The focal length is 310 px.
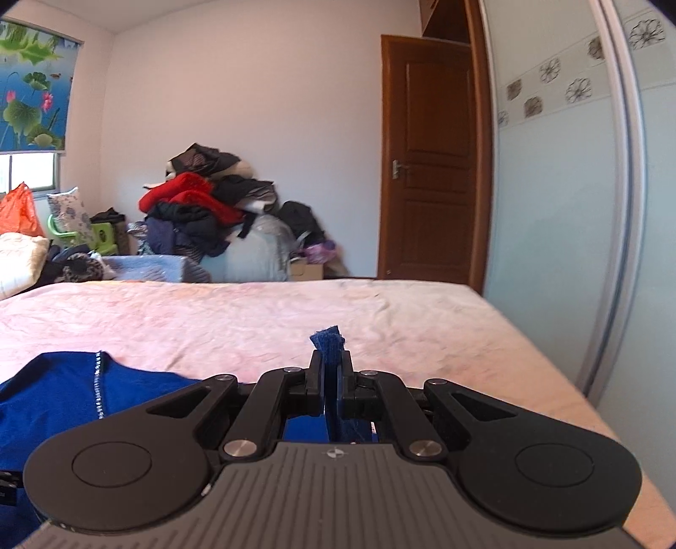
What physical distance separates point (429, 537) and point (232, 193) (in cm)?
203.6

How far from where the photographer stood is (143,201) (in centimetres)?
179.3

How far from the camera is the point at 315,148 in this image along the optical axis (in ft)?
7.29

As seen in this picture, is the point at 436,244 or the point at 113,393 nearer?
the point at 113,393

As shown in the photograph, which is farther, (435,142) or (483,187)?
(435,142)

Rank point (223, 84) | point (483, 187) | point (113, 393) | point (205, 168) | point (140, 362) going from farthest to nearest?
point (223, 84), point (205, 168), point (483, 187), point (140, 362), point (113, 393)

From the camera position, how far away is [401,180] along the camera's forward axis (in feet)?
7.34

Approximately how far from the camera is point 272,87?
2.09m

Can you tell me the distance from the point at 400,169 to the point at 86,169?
111.12 inches

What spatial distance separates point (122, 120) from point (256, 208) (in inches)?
70.85

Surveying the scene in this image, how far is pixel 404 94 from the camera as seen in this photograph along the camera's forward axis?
204.3cm

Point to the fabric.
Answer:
[328, 338]

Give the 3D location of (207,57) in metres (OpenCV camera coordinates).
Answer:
(-1.074, -1.915, 2.012)

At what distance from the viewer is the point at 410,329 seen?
18.97 inches

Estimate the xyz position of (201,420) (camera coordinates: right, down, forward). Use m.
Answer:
(-0.030, 0.032, 0.063)

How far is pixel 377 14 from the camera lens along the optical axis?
6.114ft

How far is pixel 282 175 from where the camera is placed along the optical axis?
2281mm

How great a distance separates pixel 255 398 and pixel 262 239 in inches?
74.79
